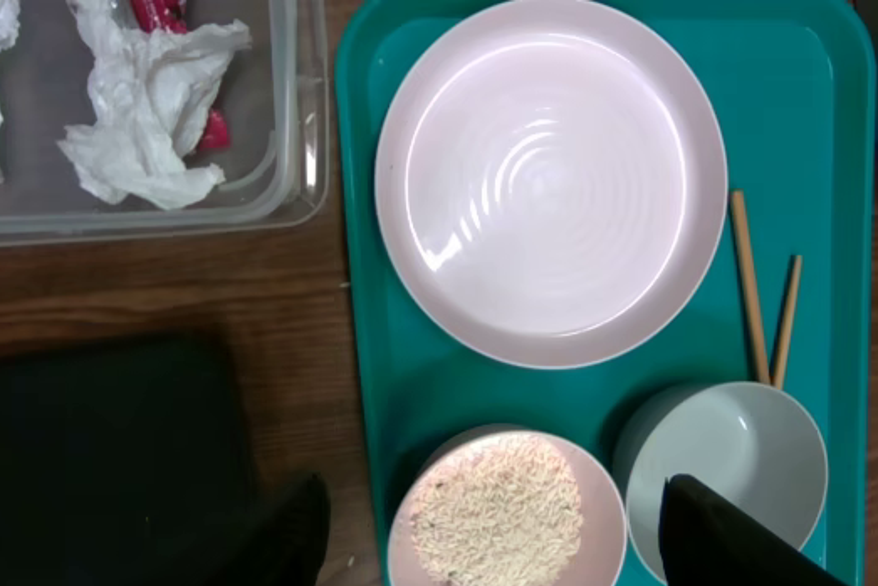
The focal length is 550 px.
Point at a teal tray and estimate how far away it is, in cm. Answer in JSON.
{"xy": [776, 52], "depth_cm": 31.5}
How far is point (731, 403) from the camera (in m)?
0.32
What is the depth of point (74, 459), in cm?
26.4
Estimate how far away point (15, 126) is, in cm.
24.3
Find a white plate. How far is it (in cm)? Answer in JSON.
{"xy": [553, 160], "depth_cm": 29.1}
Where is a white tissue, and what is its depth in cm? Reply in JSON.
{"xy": [162, 68], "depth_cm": 20.9}
